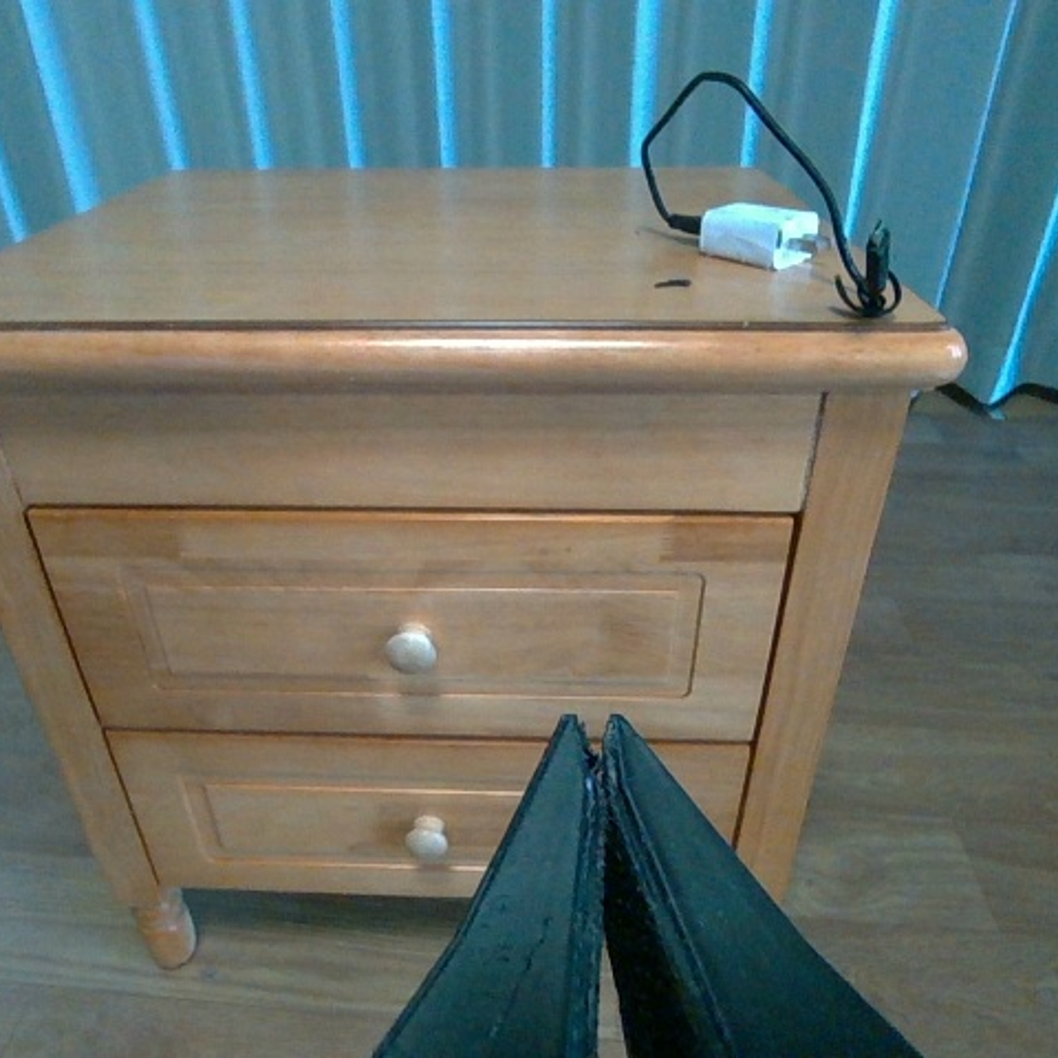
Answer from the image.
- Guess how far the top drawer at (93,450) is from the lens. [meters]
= 0.403
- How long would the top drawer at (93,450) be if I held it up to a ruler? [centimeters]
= 36.7
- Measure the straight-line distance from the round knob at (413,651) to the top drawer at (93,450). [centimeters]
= 17.7
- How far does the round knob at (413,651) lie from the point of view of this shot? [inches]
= 17.1
